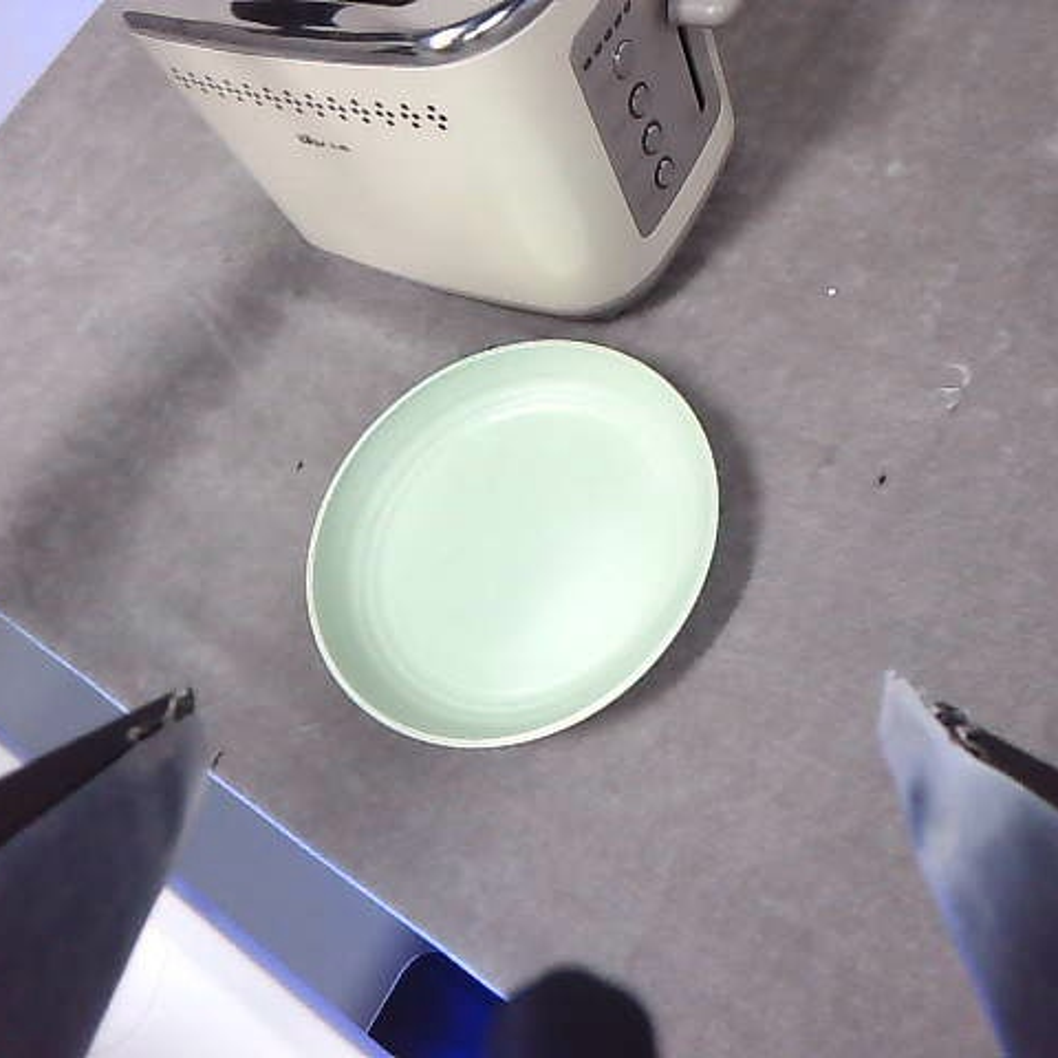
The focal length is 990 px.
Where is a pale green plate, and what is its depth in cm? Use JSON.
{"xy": [519, 543], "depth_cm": 46.1}
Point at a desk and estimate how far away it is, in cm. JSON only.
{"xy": [975, 439], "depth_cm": 40.8}
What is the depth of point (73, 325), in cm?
65.5
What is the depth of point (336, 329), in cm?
57.0
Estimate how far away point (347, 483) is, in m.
0.49
